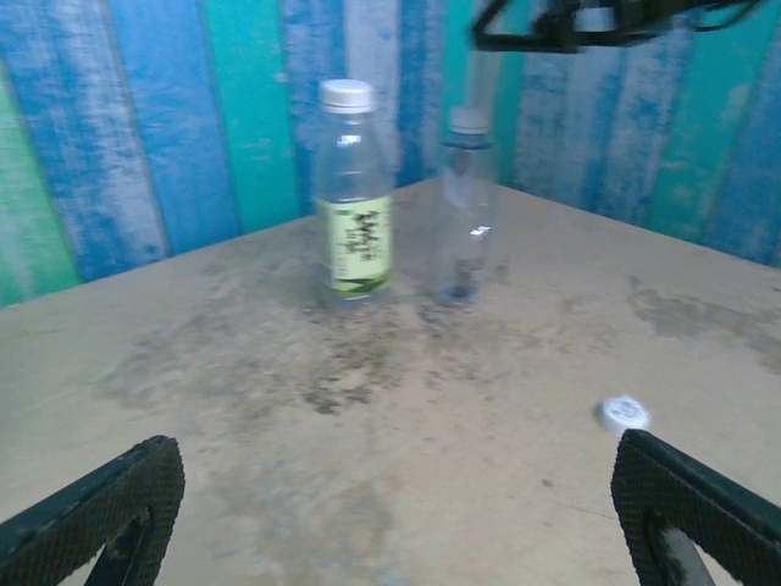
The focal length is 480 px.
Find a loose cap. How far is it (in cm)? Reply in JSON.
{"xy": [622, 412], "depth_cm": 33.5}
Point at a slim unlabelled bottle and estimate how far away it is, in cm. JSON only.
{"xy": [466, 208], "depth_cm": 41.8}
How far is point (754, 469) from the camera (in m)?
0.308
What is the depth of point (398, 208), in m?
0.702
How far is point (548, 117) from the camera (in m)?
0.761
